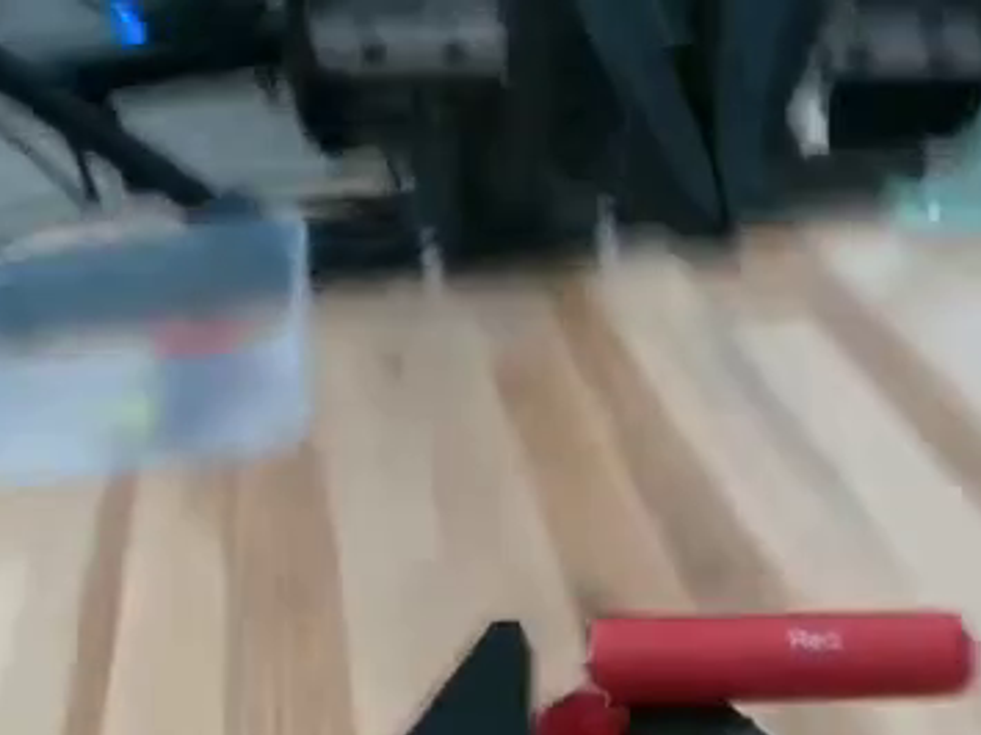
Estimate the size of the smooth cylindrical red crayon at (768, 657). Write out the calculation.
Actual size ≈ 3.4 cm
Edge pixels: (587, 661), (979, 653)
Size in pixels = √((979 − 587)² + (661 − 653)²) = 392 px
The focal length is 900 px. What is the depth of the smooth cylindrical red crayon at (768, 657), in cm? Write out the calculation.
Depth = focal length × actual size / size in pixels = 900 × 3.4 / 392 = 7.8 cm
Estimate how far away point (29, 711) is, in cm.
33.1
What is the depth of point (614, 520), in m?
0.381
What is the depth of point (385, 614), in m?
0.353
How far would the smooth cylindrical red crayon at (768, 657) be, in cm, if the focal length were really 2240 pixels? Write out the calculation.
Depth = focal length × actual size / size in pixels = 2240 × 3.4 / 392 = 19.4 cm
